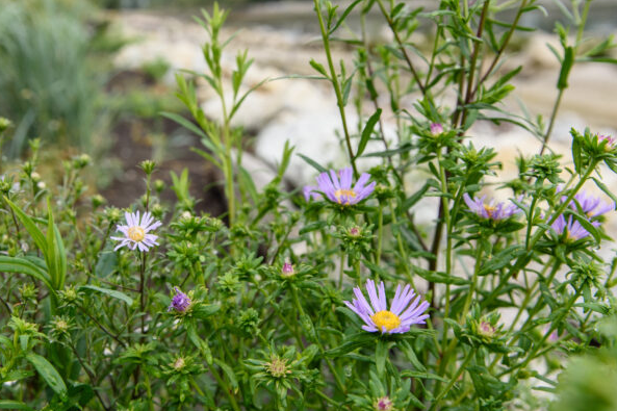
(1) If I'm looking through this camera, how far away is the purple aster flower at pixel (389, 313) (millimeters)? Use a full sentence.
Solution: From the lens, the purple aster flower at pixel (389, 313) is about 310 millimeters away.
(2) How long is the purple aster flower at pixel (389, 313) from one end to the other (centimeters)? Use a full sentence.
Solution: Judging from the image, the purple aster flower at pixel (389, 313) is about 3.9 centimeters long.
